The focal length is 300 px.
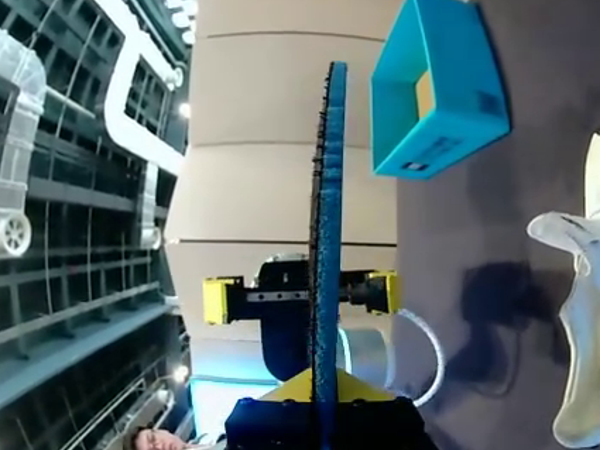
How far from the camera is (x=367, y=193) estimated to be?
1.80m

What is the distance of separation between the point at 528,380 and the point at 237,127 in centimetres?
203.9

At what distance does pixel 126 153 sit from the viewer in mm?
5152

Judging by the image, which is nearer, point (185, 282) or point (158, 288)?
point (185, 282)

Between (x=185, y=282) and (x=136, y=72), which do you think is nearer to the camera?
(x=185, y=282)

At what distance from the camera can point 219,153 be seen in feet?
6.33

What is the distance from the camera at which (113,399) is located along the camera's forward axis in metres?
4.50

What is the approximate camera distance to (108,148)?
477.4 cm

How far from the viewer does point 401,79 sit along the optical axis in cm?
73.3

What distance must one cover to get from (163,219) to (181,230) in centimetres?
554.6

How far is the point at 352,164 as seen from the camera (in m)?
1.89

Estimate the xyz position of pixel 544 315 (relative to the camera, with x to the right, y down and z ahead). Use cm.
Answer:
(31.8, 10.9, 27.8)

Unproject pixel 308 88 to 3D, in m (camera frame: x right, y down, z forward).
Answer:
(0.041, -0.934, 1.872)

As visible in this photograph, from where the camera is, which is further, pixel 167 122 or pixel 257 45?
pixel 167 122

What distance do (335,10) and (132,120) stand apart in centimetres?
411.6

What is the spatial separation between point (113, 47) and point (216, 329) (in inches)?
191.26

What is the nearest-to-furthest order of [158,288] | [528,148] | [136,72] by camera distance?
[528,148], [136,72], [158,288]

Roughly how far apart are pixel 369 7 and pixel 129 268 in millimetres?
6581

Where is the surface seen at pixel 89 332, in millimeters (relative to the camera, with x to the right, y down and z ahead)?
(-3980, 1814, 4251)

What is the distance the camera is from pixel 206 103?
188.8 cm

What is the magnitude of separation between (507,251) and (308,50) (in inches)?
74.69

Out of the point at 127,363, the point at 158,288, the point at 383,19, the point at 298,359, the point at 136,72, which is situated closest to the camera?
the point at 298,359

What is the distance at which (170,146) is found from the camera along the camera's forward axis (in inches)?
231.69
